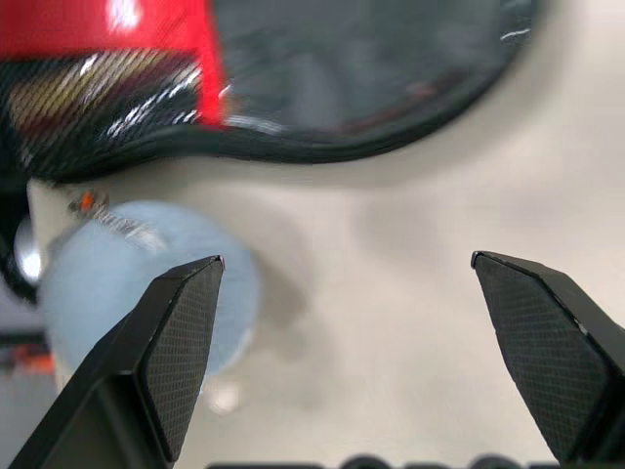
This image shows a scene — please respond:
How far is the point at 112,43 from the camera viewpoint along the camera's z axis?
0.633ft

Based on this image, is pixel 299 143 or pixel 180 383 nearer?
pixel 180 383

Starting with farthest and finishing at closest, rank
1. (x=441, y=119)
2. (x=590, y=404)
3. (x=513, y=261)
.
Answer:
(x=441, y=119) > (x=513, y=261) > (x=590, y=404)

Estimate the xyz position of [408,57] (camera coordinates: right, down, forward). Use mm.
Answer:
(48, -83, 180)

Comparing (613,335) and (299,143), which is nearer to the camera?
(613,335)

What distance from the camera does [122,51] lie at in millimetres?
192

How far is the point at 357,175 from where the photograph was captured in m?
0.19

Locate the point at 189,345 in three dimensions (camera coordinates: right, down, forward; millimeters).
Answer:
(-24, 23, 79)

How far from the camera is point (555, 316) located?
0.07 metres

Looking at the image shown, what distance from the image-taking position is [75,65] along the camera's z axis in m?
0.20

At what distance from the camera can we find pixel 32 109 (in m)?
0.20

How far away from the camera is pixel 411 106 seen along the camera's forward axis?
179mm

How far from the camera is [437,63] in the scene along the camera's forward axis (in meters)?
0.18

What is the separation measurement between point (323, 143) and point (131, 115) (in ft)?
0.32

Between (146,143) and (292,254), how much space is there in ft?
0.30

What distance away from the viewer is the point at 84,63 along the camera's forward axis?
0.20 meters

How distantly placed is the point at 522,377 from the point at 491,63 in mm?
146

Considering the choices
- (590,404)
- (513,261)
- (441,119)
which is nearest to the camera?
(590,404)

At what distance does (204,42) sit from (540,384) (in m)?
0.19

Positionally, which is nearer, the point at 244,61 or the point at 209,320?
the point at 209,320

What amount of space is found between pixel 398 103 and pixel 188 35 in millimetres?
108

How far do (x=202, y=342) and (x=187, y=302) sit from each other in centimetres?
1.5

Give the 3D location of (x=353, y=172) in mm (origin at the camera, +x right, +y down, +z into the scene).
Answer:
(22, -30, 189)
